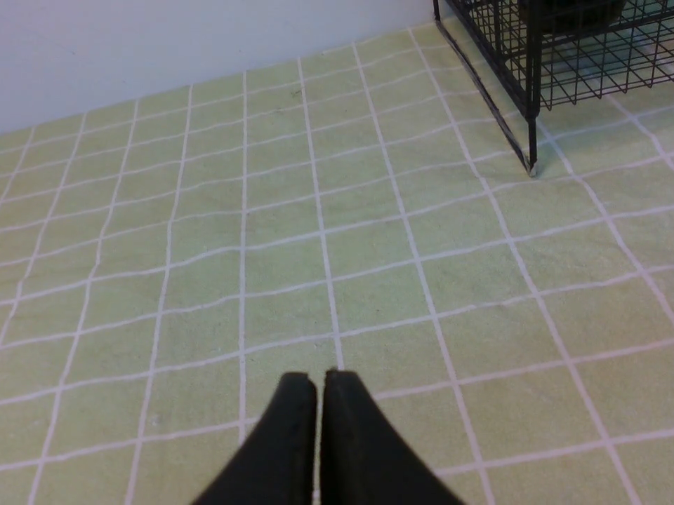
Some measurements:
From the lens, the surface at [29, 79] is about 51 cm away.
From the lens, the surface at [9, 372] is about 32 cm away.
From the lens, the surface at [88, 402] is about 30 cm away.
From the lens, the surface at [630, 285] is about 30 cm away.
From the lens, the surface at [265, 120] is about 47 cm away.
From the lens, the surface at [76, 81] is about 52 cm away.
From the surface at [265, 120] to the surface at [630, 285] it is 28 cm.
